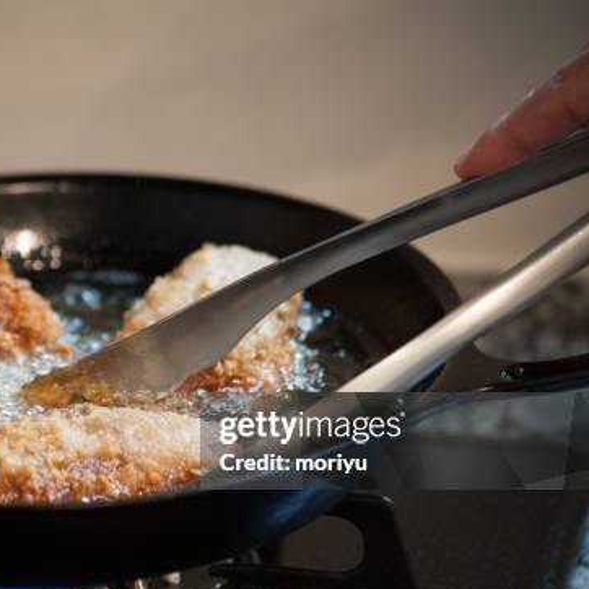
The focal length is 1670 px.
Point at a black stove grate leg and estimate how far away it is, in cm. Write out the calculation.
Pixel: (357, 581)
Endpoints: (212, 571), (407, 562)
Size in pixels = sqrt((407 - 212)^2 + (571 - 562)^2) = 195 px
Physical size ≈ 6.1 cm
Distance = focal length * physical size / size in pixels = 1670 * 6.1 / 195 = 52.2 cm
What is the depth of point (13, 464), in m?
0.48
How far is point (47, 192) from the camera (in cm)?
64.8
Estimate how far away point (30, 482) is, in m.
0.48
